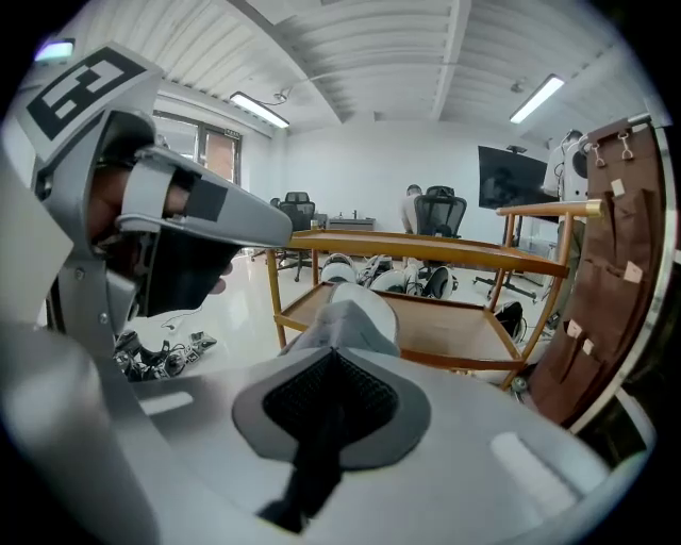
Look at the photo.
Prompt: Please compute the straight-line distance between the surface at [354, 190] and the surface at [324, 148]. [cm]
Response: 109.9

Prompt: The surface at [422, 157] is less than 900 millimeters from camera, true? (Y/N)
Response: N

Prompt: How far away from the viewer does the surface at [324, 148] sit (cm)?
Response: 272.3

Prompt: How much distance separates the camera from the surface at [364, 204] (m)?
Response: 2.769

